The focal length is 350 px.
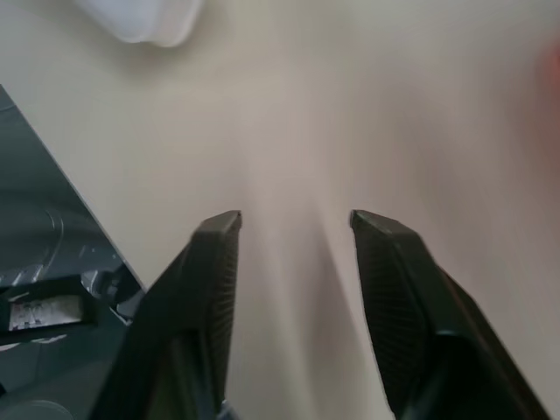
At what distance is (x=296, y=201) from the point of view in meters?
0.133

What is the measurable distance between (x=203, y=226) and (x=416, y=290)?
0.048 m

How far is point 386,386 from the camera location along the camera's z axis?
0.240 feet

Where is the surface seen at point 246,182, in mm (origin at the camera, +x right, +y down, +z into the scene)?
(-12, -11, 138)

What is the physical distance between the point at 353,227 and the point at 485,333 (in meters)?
0.045

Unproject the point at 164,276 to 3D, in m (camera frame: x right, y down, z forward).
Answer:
(-0.021, 0.013, 0.065)

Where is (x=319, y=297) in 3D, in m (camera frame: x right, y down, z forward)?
(0.015, 0.030, 0.116)

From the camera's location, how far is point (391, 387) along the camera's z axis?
0.070 m

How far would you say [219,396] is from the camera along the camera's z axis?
0.068m

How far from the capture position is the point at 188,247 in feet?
0.235

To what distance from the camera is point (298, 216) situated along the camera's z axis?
130 mm

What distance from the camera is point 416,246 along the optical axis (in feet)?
0.226

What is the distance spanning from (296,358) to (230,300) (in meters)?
0.044

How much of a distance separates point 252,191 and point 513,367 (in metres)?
0.099

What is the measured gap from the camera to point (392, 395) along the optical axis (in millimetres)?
70

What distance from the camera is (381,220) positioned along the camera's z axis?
8.6 cm
